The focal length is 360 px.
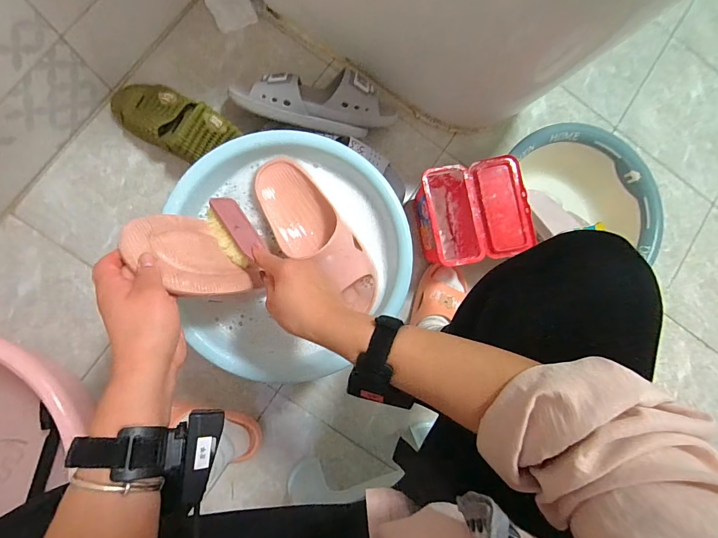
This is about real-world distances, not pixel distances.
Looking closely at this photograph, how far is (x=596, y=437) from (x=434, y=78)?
80.0 centimetres

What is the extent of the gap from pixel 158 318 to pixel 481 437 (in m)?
0.281

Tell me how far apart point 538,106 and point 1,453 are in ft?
4.167

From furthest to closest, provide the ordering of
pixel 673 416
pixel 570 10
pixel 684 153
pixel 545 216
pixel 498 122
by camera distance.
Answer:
pixel 684 153 > pixel 498 122 > pixel 545 216 > pixel 570 10 > pixel 673 416

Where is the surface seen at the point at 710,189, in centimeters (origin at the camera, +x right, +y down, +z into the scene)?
(99.1, -22.5, 101.7)

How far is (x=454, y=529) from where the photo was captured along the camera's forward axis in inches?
9.86

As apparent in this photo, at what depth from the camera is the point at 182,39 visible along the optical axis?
29.44 inches

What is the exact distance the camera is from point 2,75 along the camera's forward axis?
53.1 cm

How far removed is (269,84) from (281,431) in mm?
651

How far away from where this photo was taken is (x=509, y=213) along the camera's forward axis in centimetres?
67.4

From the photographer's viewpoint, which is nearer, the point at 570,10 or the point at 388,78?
the point at 570,10

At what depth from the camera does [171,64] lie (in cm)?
73.7

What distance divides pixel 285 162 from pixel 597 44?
528 mm

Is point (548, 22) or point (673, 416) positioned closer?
point (673, 416)

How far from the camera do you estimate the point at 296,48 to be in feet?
2.590

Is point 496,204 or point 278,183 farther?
point 496,204

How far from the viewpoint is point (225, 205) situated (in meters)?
0.464

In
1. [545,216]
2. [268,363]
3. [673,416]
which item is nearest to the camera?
[673,416]

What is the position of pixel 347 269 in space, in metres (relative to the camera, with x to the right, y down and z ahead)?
(-0.016, 0.001, 0.500)

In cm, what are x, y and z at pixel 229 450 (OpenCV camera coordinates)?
(-21.5, 30.3, 60.3)

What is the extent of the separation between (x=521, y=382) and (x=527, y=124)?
2.630 feet

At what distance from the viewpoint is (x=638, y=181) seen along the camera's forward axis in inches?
30.59

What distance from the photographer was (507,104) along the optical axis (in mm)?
760
